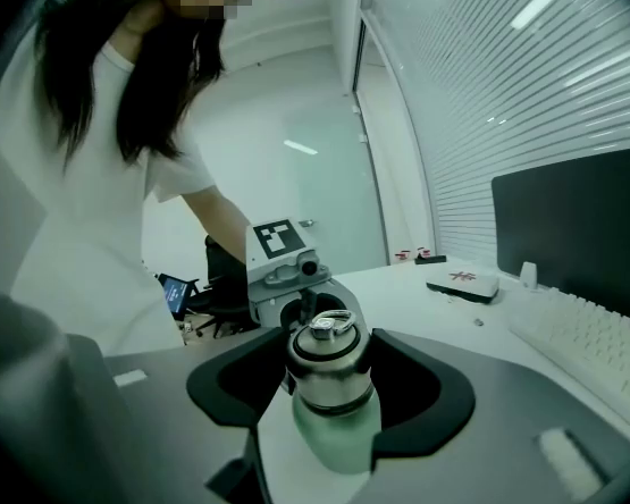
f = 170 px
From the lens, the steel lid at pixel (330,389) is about 7.7 cm away.
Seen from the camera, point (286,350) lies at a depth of 9.0 cm.
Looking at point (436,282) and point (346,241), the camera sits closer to point (436,282).
